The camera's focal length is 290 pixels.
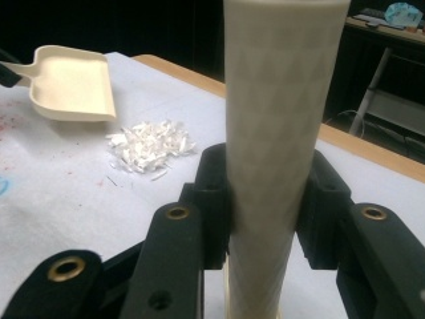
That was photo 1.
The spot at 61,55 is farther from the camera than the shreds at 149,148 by 8cm.
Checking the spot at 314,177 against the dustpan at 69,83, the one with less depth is the spot at 314,177.
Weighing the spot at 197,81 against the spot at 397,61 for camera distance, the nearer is the spot at 197,81.
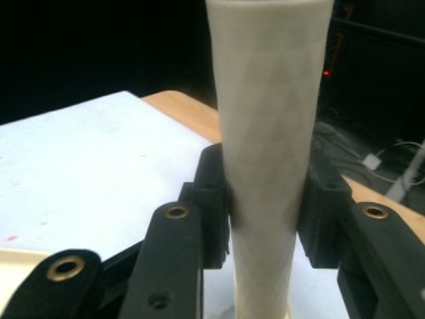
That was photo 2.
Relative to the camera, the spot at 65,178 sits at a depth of 31cm.
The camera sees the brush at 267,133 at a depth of 7cm.
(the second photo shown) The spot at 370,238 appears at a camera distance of 6cm.
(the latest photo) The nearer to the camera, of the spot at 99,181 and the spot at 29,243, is the spot at 29,243.
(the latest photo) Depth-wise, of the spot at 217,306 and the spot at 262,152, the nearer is the spot at 262,152.
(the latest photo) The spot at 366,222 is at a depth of 6cm.
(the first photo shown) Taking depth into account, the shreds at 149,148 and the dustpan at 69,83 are 17cm apart.
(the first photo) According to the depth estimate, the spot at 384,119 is 154cm from the camera.
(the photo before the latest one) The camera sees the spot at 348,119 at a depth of 174cm.
